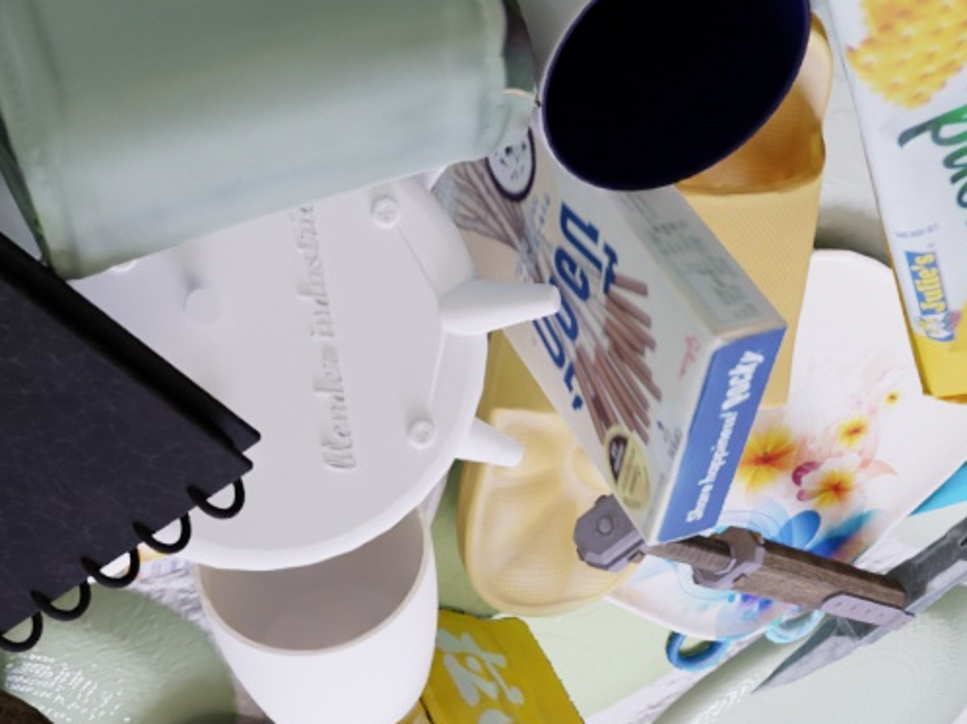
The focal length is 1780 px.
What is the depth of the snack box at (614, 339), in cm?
52.4
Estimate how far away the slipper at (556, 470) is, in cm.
61.8
